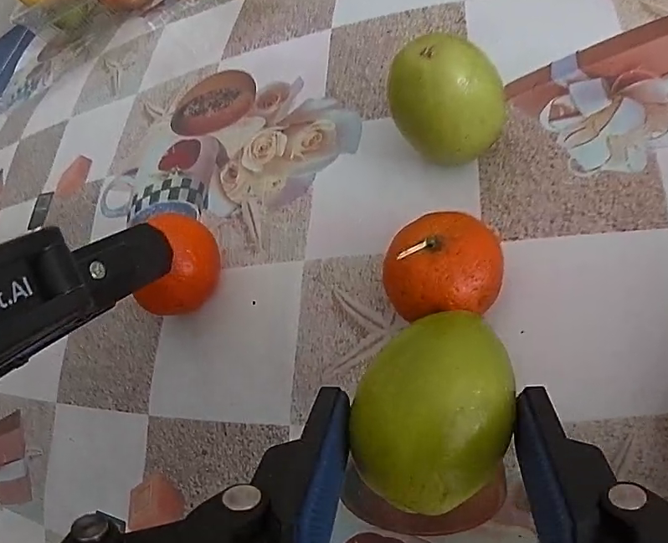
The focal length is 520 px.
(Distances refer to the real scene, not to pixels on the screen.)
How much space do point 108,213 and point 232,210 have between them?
85 millimetres

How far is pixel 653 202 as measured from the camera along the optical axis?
0.489ft

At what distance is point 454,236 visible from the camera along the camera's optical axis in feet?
0.471

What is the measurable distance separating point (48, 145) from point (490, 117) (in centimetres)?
30.4

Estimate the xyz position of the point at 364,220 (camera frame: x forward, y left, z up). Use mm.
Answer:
(191, -11, 19)

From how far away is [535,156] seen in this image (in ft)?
0.568

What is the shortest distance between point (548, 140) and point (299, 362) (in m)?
0.121

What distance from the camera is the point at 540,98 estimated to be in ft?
0.589

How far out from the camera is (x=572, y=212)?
0.160m

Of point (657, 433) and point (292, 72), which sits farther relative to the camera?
point (292, 72)

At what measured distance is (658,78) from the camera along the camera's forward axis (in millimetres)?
161

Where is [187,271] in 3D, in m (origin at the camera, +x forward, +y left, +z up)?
(0.183, 0.054, 0.000)

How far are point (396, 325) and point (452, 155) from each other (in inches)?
2.38

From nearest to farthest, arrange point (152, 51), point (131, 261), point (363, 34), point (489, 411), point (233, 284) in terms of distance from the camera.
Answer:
1. point (489, 411)
2. point (131, 261)
3. point (233, 284)
4. point (363, 34)
5. point (152, 51)

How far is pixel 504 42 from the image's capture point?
0.194 meters

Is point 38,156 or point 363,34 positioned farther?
point 38,156

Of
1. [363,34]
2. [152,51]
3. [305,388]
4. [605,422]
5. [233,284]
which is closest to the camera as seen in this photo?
[605,422]

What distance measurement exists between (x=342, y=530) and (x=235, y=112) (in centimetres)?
19.2

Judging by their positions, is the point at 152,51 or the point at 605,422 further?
the point at 152,51

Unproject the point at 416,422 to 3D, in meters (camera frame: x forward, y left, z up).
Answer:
(0.107, -0.017, -0.033)

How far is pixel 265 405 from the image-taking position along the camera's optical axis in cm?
17.7

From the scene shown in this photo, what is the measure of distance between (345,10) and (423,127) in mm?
122

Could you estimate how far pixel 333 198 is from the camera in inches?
7.90
